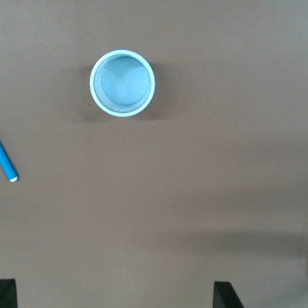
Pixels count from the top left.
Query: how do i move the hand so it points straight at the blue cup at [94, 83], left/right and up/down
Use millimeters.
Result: 52 to the left, 142 up
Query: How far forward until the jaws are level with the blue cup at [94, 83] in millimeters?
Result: 326
